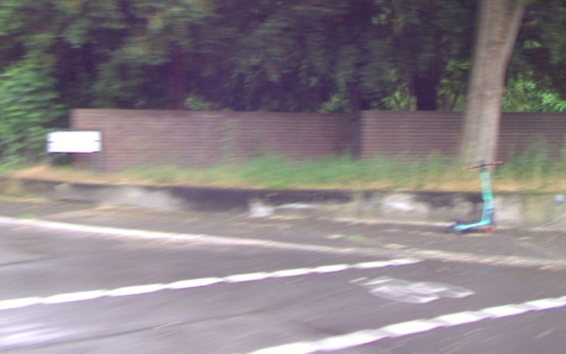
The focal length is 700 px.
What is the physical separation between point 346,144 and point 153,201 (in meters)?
6.17

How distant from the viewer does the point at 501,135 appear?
17670mm

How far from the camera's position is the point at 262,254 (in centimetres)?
976

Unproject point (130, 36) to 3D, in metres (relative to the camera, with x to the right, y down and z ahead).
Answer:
(-3.30, -2.91, 14.74)

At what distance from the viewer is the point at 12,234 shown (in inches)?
428

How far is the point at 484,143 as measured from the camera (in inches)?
558

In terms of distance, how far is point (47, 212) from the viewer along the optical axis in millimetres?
13004

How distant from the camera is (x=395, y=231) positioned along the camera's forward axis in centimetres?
1200

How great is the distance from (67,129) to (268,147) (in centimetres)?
497

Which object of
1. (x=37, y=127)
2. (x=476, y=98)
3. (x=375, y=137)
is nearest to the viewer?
(x=476, y=98)

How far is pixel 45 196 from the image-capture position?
48.1ft

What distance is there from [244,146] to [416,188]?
5290 millimetres

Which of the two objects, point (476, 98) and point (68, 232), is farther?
point (476, 98)

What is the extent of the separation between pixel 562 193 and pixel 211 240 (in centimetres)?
749

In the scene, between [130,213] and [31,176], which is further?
[31,176]

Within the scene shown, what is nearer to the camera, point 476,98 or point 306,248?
point 306,248

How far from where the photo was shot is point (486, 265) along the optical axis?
9716 mm

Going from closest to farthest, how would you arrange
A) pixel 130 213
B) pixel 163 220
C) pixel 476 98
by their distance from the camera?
1. pixel 163 220
2. pixel 130 213
3. pixel 476 98

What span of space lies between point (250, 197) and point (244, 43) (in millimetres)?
3967

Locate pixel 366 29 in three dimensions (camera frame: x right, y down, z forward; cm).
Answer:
(230, -396, 1960)

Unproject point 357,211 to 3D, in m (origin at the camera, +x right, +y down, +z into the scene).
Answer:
(1.37, 0.61, 13.22)

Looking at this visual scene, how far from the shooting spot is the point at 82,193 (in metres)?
14.3

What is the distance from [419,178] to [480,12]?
3.81m
